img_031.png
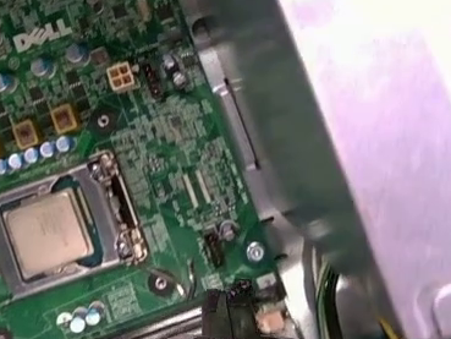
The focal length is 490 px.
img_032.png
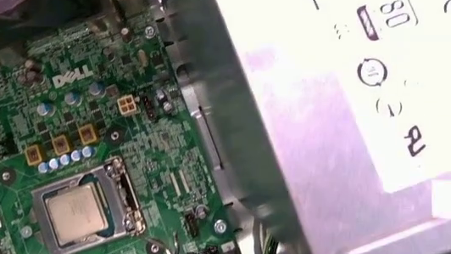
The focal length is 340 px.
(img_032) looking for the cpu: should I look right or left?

left

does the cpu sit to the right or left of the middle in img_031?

left

